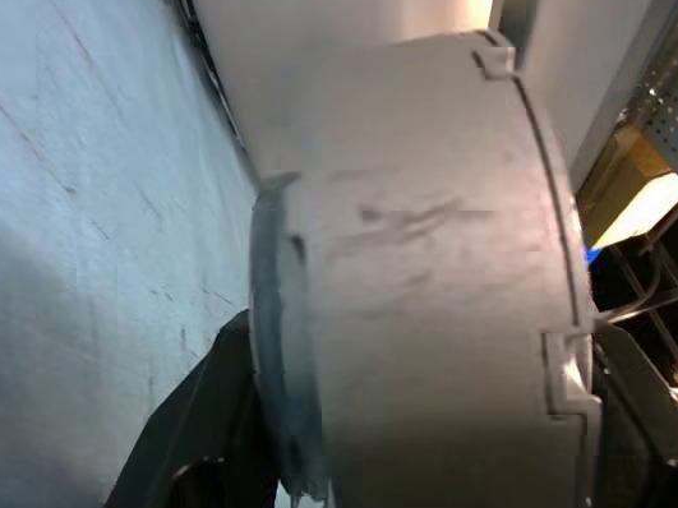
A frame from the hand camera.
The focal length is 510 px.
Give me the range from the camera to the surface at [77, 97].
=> About 7.7 inches from the camera.
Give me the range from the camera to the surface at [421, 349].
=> About 2.4 inches from the camera.
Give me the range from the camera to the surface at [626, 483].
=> About 2.4 inches from the camera.
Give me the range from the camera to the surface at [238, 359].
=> About 3.0 inches from the camera.
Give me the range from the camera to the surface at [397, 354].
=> About 2.4 inches from the camera.
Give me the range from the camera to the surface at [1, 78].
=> About 5.7 inches from the camera.
